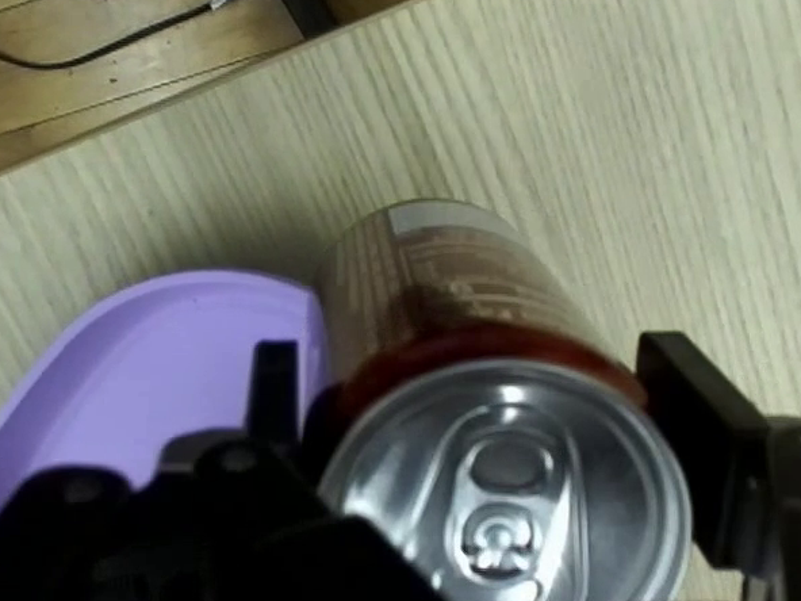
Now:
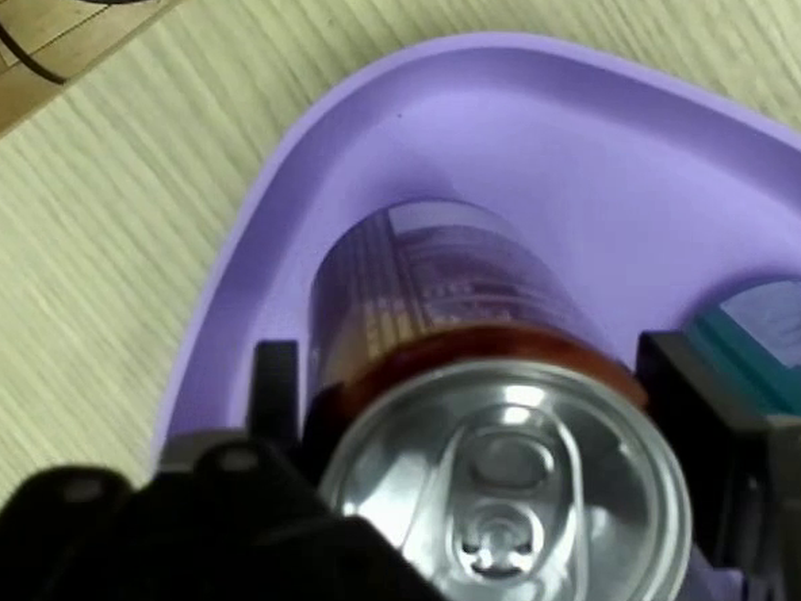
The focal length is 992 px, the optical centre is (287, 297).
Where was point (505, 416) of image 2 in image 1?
moved
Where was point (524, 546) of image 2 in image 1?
moved
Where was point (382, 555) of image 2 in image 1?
on the gripper
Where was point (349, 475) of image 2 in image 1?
moved
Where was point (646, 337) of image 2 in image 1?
on the gripper
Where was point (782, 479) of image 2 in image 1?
on the gripper
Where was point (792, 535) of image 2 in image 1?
on the gripper
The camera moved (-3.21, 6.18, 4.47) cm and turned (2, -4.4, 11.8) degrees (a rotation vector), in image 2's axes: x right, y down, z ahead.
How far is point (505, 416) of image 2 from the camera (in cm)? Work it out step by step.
Same point in image 1: it moved, so can't triangulate
Estimated depth ≈ 13.8 cm
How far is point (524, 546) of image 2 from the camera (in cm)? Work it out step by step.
Same point in image 1: it moved, so can't triangulate
Estimated depth ≈ 14.0 cm
